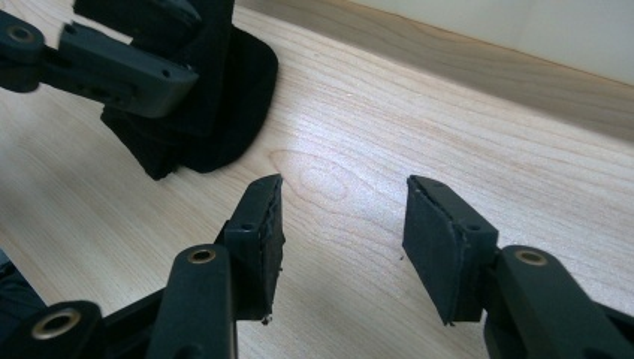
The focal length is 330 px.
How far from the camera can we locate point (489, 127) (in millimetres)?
138

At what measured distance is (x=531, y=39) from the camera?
0.132m

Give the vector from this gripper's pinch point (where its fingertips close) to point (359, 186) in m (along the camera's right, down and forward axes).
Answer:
(0.011, -0.003, 0.033)

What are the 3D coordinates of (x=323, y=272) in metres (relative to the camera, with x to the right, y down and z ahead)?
(0.003, 0.040, 0.138)

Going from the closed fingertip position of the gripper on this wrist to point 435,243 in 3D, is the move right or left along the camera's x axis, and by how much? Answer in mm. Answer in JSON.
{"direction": "right", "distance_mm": 21}

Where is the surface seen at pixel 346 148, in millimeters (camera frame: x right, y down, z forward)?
(14, -14, 153)

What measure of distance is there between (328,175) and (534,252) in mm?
94

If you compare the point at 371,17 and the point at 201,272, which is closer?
the point at 201,272

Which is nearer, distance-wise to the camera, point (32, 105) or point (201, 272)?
point (201, 272)

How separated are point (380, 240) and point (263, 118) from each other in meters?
0.086

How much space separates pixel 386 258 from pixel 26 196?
22.4 cm

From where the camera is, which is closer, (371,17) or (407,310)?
(407,310)

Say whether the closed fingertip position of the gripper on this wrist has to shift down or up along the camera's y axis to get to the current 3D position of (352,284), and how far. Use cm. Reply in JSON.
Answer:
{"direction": "down", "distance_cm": 3.7}

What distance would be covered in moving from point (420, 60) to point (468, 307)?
12.0cm

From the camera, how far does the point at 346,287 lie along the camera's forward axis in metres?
0.134

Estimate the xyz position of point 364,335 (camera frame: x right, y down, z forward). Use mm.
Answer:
(19, 61, 126)

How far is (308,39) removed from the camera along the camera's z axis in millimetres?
179

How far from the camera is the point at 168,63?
0.412 ft

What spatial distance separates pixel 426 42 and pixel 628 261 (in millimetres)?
119

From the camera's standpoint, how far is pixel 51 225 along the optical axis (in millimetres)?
190

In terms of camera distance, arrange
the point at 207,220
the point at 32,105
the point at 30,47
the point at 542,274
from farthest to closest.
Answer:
the point at 32,105 → the point at 207,220 → the point at 30,47 → the point at 542,274

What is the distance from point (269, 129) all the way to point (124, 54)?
7.3cm

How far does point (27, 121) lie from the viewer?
0.739 feet

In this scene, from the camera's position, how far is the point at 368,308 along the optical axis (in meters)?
0.129

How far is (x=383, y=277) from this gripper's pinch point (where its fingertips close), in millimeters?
42

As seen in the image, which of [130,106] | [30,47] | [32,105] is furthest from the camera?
[32,105]

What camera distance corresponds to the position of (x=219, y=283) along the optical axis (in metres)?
0.061
